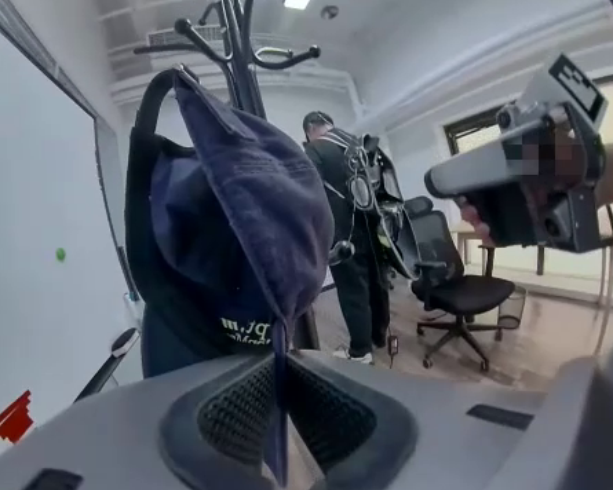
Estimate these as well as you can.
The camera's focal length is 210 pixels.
> Say how far the point at <201, 142> is from the point at <394, 102>. Measure in cm. Round it.
256 cm
> Say how far the point at <460, 307> is from the point at <295, 201>. Measure in cm. Round it.
130 cm
> Say how far the point at <396, 92> is from the point at <456, 113>. Measure in cm. Round it.
74 cm
> From where this photo was taken, how far away is the point at <201, 142> (cm)? Round it.
10 cm
> What's the z-distance of the point at <394, 102> from the camera (cm)? Round it.
193 cm
